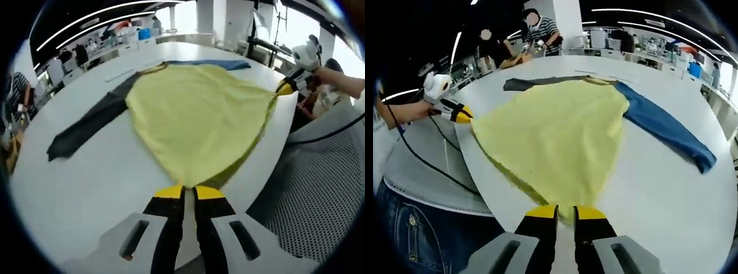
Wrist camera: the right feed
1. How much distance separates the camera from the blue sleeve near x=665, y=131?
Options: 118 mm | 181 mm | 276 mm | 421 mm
181 mm
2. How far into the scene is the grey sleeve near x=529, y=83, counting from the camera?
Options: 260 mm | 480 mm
480 mm
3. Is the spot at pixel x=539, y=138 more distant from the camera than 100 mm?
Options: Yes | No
Yes
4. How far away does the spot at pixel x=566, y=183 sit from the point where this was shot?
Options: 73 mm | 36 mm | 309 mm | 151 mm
151 mm
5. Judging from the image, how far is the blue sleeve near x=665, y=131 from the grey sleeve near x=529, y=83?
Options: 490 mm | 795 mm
490 mm
